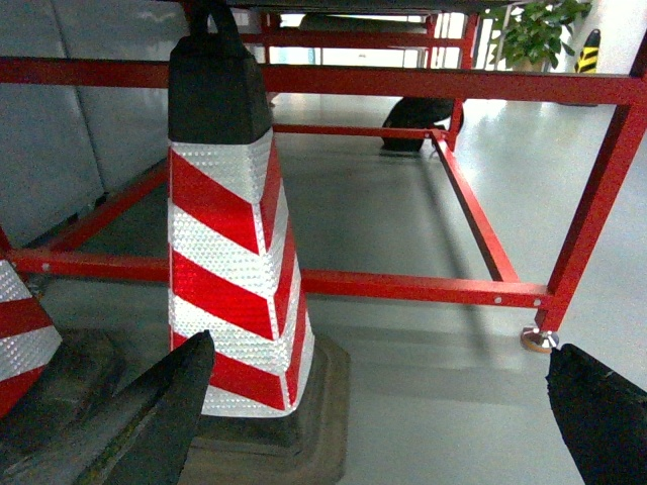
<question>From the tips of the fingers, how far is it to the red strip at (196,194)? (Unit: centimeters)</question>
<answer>42.7 centimeters.</answer>
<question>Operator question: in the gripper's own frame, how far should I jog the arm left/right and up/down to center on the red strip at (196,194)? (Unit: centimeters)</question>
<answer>Left: 17.7 centimeters; down: 11.2 centimeters.</answer>
